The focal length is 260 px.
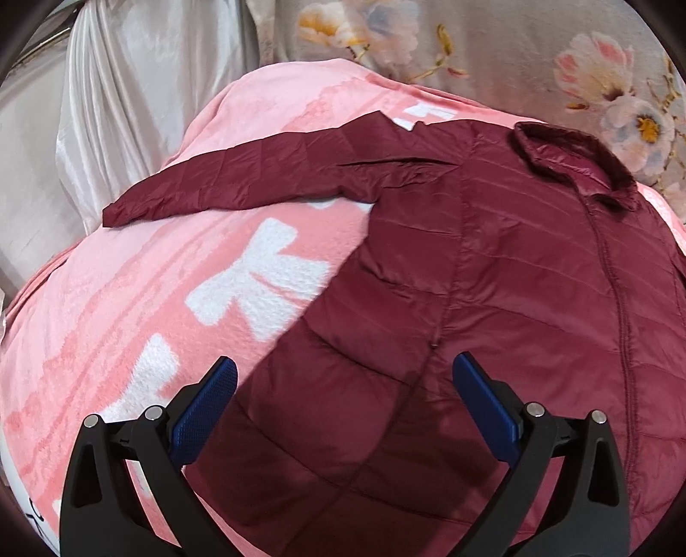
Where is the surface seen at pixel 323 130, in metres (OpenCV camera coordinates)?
(-0.027, -0.203, 0.321)

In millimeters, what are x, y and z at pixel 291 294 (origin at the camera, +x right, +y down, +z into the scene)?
(-36, 12, 182)

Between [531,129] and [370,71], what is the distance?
359 millimetres

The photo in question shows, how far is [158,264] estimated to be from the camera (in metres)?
0.21

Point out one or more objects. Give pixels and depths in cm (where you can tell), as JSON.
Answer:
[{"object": "dark red quilted jacket", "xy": [493, 274], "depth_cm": 16.9}, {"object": "pale satin drape", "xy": [108, 107]}, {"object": "pink blanket", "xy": [128, 308], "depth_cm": 18.3}, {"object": "collar", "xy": [570, 158]}]

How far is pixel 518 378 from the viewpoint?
0.377ft

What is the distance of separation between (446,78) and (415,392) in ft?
1.82

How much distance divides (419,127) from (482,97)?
24.9 cm

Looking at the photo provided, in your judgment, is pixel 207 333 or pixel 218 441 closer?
pixel 218 441

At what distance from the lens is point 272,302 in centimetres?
17.9

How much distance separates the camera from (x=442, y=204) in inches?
8.82

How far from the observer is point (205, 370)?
148mm

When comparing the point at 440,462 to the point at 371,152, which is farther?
the point at 371,152

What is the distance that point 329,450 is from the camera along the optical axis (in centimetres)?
10.5

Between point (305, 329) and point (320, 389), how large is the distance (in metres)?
0.04

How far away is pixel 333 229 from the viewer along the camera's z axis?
223 millimetres

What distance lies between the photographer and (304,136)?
0.32 meters

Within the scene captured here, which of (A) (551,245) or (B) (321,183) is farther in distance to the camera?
(B) (321,183)
